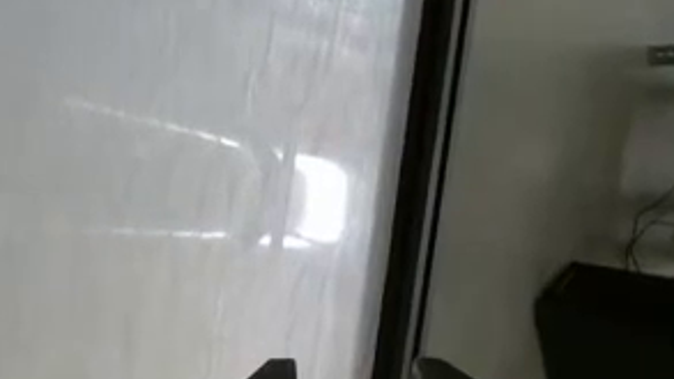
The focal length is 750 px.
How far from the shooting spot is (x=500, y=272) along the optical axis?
2160 millimetres

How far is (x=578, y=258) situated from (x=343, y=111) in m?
2.34

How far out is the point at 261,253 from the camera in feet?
1.06

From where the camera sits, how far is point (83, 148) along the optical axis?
256 mm

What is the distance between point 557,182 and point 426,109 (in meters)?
2.08

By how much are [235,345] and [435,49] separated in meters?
0.18

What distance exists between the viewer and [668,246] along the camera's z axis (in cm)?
287.2

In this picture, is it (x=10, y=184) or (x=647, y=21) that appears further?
(x=647, y=21)

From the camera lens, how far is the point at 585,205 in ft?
8.35

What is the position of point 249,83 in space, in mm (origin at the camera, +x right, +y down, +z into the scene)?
(-36, -42, 310)

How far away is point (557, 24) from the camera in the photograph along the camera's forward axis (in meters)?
2.28

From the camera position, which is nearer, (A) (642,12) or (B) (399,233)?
(B) (399,233)

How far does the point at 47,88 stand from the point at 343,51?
0.485 feet

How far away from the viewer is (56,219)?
249 millimetres

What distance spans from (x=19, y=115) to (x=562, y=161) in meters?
2.29

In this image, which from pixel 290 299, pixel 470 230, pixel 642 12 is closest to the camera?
pixel 290 299

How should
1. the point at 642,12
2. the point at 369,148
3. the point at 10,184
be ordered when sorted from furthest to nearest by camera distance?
the point at 642,12 > the point at 369,148 > the point at 10,184

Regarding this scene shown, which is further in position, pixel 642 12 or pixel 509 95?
pixel 642 12

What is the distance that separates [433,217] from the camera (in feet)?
1.30

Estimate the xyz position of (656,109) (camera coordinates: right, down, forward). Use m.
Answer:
(1.192, -0.294, 2.914)

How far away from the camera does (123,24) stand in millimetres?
264

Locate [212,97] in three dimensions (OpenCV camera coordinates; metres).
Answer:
(-0.049, -0.035, 0.296)

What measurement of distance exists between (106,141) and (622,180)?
106.24 inches
